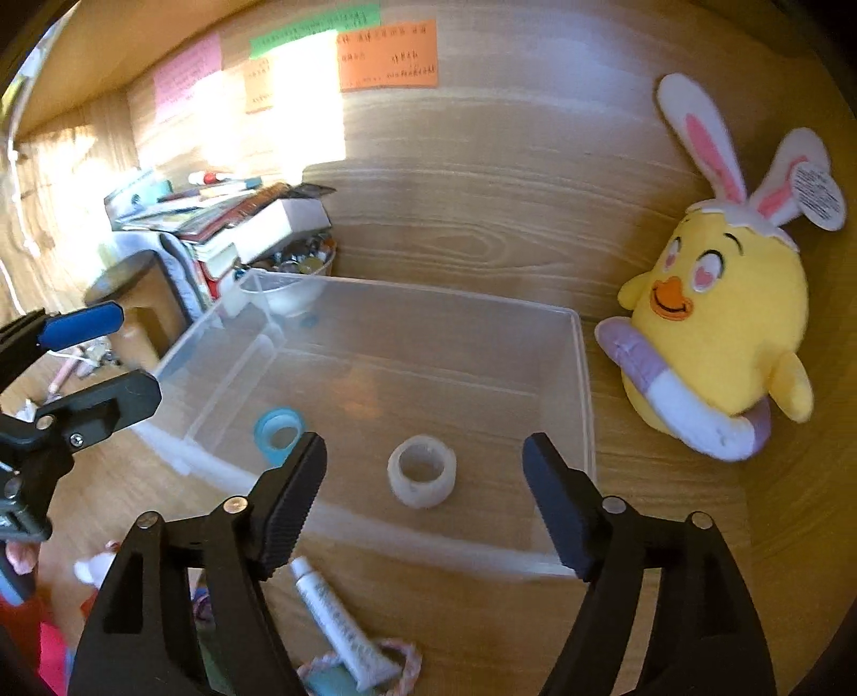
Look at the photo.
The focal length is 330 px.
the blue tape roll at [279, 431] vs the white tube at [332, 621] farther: blue tape roll
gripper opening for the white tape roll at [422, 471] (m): 0.038
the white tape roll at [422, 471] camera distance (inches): 7.4
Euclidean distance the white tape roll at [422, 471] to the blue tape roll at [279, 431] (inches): 4.1
